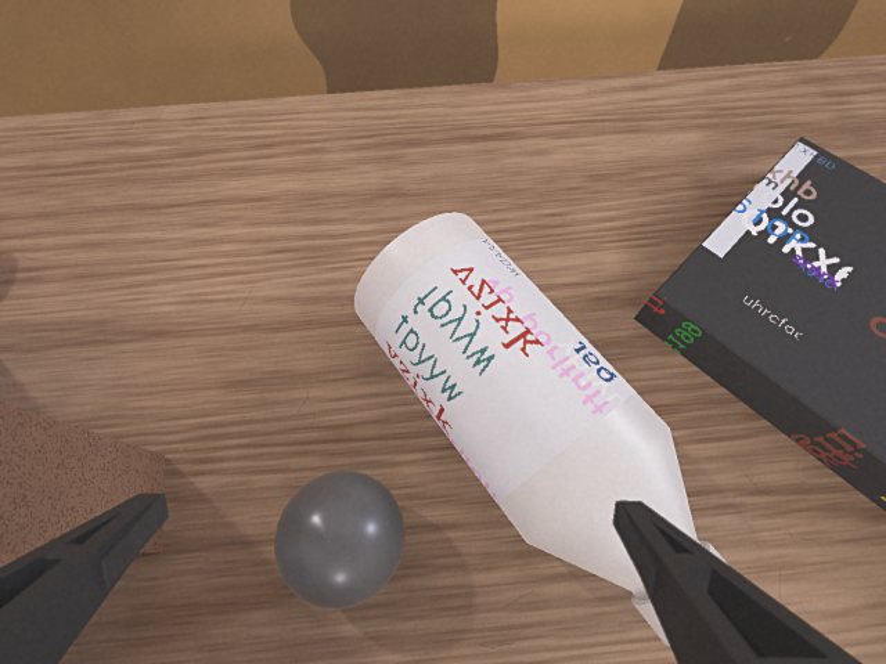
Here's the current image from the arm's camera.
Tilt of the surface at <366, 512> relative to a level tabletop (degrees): 36
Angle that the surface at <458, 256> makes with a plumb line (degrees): 79
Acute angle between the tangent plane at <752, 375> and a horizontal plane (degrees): 89
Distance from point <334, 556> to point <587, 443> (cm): 8.1
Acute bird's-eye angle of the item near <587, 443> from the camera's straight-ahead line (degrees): 35
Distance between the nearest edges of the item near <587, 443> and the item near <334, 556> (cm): 2.7
